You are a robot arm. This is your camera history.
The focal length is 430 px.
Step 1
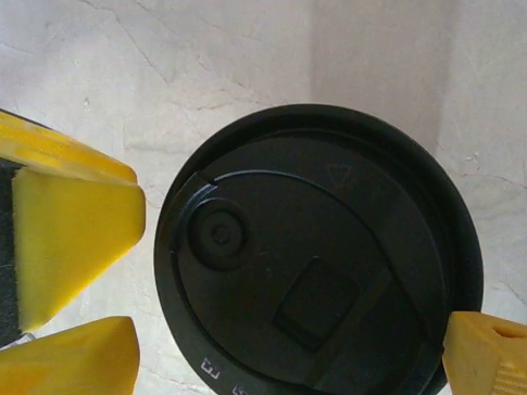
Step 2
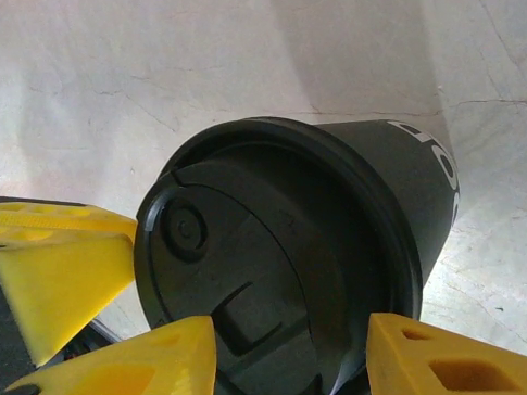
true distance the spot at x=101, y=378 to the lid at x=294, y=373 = 4.6 cm
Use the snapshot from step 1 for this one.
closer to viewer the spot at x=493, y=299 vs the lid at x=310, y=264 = The lid at x=310, y=264
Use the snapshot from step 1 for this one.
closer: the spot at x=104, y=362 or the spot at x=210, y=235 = The spot at x=104, y=362
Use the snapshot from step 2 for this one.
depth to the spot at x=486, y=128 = 17.5 cm
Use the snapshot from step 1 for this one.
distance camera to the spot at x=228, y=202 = 10.7 cm
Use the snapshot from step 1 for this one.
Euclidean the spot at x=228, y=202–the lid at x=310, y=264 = 2.5 cm
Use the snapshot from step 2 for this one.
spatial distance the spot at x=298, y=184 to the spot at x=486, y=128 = 11.9 cm
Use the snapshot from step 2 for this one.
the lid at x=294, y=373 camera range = 10.1 cm
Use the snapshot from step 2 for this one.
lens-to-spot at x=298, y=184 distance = 9.8 cm
